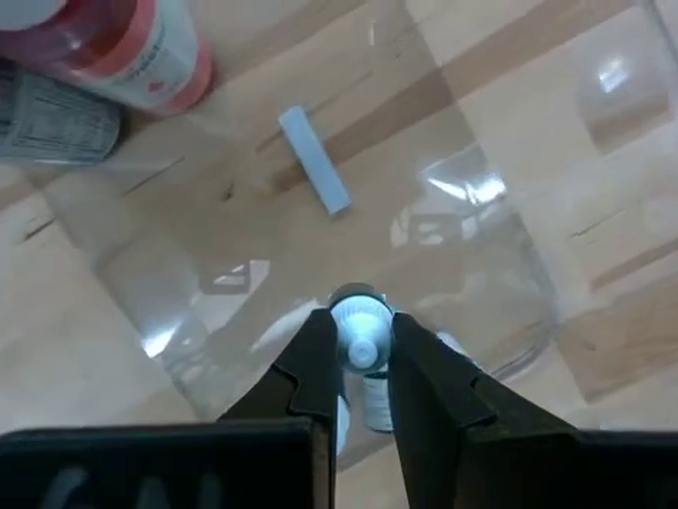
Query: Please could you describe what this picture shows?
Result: A black gripper holds a small white-capped item above a clear plastic sheet or tray on a wooden surface, with a pale blue strip and some containers nearby.
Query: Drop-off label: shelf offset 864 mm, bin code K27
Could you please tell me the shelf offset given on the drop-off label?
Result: 864 mm
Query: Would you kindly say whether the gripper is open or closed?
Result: Closed around a small object.
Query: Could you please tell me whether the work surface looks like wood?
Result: Yes, the surface has a visible wood grain.
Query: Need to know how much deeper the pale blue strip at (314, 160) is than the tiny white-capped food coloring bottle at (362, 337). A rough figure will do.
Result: 8 cm
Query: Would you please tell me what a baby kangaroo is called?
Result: A joey.
